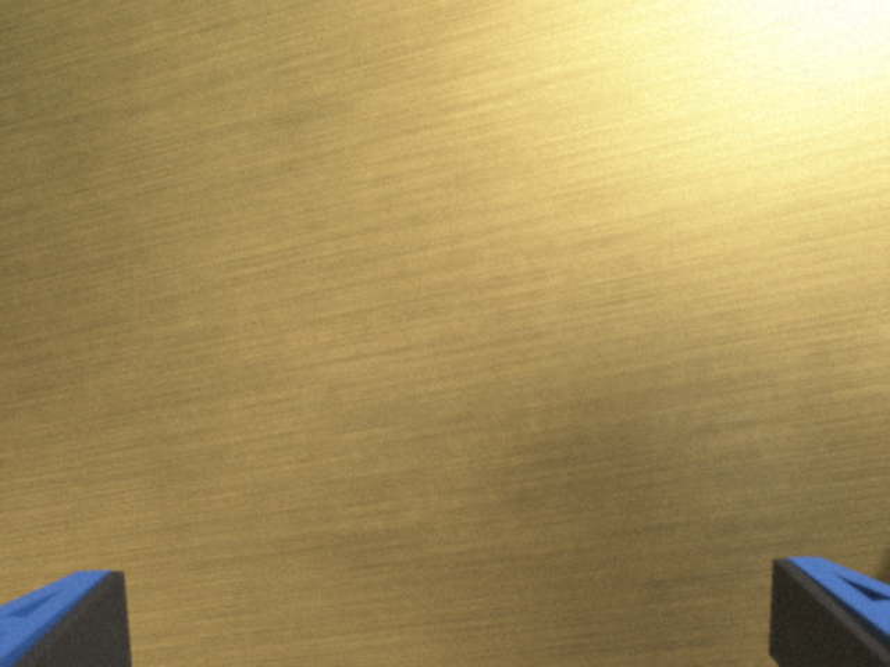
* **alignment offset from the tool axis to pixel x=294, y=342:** 3.5cm to the left, 3.4cm up
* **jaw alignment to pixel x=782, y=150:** 6.9cm to the right, 7.6cm up
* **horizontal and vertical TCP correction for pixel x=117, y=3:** 8.1cm to the left, 11.6cm up
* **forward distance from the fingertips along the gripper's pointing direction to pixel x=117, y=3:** 7.4cm
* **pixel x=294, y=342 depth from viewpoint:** 14.8cm
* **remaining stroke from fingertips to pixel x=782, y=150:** 4.3cm
